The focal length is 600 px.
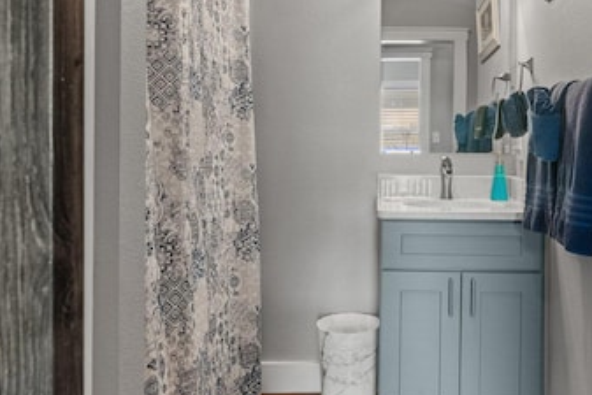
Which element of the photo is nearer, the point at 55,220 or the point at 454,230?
the point at 55,220

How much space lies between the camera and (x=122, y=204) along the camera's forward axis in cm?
66

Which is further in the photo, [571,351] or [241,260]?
[241,260]

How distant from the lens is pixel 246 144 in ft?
8.42

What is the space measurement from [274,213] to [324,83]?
640 mm

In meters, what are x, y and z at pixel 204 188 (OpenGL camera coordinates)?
(-0.30, 0.03, -2.08)

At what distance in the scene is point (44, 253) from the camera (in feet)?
1.58

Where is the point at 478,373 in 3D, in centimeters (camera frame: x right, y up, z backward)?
(68, -65, -218)

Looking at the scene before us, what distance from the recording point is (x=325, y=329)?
260 cm

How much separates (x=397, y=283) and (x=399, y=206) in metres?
0.34

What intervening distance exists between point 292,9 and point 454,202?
3.76 feet

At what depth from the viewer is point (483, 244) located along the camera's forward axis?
2150 mm

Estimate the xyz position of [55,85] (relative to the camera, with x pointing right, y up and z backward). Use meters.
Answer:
(-0.18, 0.09, -0.47)

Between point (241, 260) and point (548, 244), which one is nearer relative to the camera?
point (548, 244)

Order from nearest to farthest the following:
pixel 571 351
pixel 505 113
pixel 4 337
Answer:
pixel 4 337
pixel 571 351
pixel 505 113

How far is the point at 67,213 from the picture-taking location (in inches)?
19.5

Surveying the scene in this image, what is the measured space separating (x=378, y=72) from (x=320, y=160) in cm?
49

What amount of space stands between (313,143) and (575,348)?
1435 mm

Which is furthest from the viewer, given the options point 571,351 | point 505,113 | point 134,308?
point 505,113

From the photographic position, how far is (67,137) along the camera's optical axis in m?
0.49

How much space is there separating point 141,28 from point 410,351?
1776mm

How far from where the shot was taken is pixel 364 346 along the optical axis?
2494 millimetres

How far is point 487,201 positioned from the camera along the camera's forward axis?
2604 millimetres
